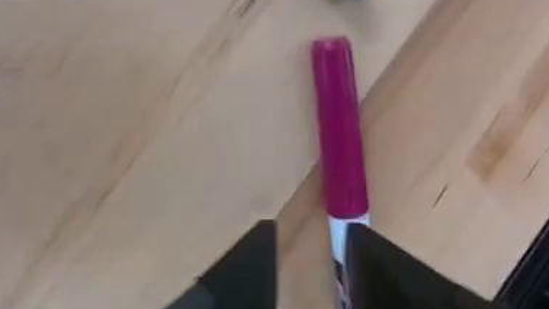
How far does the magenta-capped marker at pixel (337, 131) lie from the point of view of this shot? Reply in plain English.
In camera coordinates, the magenta-capped marker at pixel (337, 131) has a depth of 12.0 centimetres.

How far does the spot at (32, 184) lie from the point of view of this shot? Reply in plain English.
In camera coordinates, the spot at (32, 184) has a depth of 10.2 centimetres.

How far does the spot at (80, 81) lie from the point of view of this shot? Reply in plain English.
In camera coordinates, the spot at (80, 81) has a depth of 10.1 centimetres.

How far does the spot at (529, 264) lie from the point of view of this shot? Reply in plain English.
In camera coordinates, the spot at (529, 264) has a depth of 16.8 centimetres.

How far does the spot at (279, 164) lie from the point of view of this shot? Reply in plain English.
In camera coordinates, the spot at (279, 164) has a depth of 12.3 centimetres.

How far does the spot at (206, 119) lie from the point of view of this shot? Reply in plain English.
In camera coordinates, the spot at (206, 119) has a depth of 11.3 centimetres.

